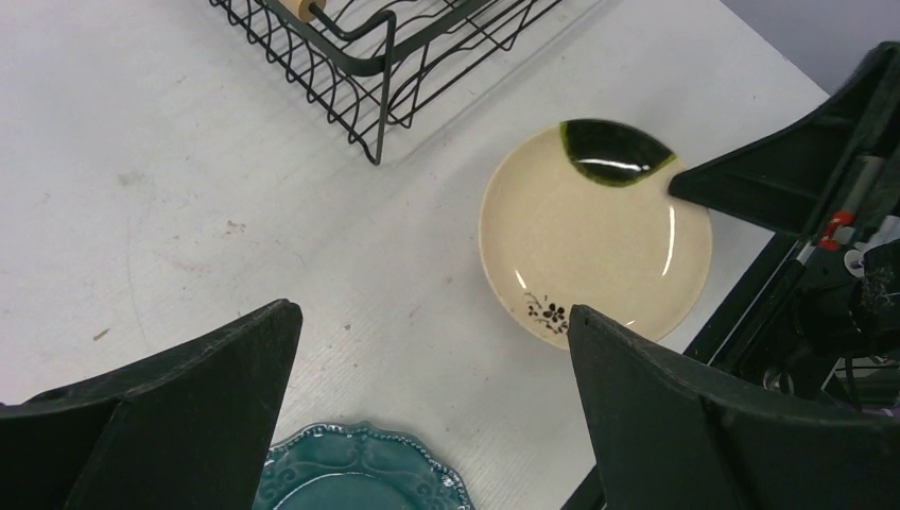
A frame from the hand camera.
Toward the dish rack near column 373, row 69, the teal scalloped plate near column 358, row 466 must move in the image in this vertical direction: up.
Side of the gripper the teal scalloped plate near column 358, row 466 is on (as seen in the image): left
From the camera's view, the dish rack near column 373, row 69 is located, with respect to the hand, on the left.
